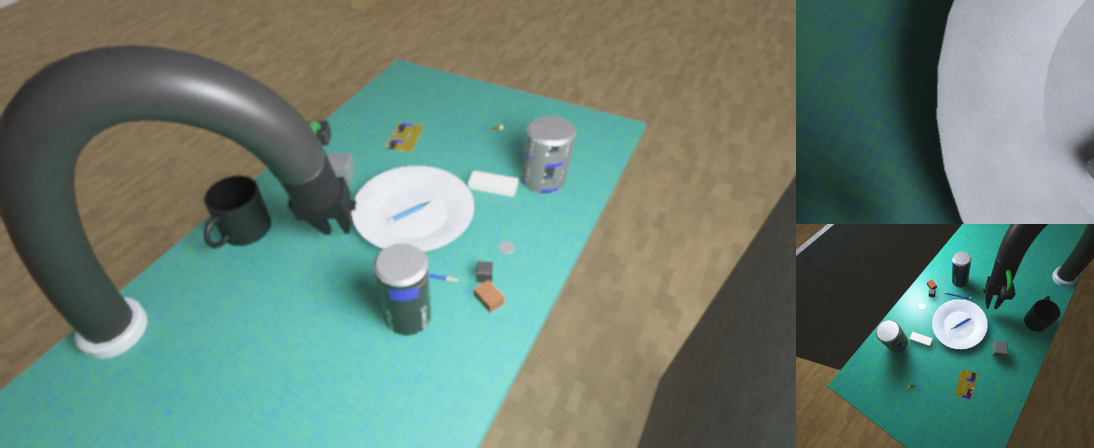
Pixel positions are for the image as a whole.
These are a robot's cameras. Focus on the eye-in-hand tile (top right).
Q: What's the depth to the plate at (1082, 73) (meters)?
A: 0.175 meters
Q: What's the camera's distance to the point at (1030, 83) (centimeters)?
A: 16.9 centimeters
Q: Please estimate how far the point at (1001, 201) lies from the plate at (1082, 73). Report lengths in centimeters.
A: 5.8 centimeters
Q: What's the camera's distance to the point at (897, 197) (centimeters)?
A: 16.3 centimeters
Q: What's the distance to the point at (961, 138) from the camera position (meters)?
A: 0.151 meters
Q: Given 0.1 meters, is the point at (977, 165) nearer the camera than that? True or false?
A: False
